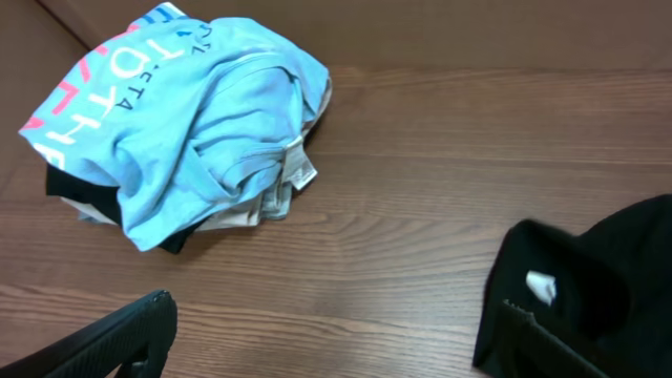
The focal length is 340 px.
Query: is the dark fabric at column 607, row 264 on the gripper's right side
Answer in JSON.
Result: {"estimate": true}
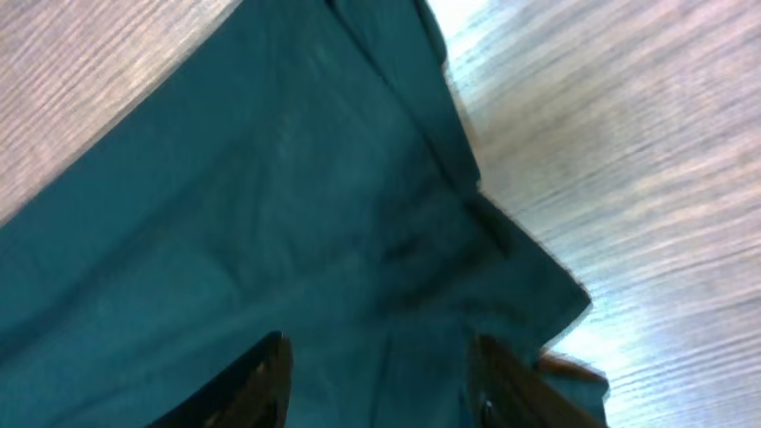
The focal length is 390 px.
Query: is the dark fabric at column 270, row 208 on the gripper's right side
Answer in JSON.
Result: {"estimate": false}
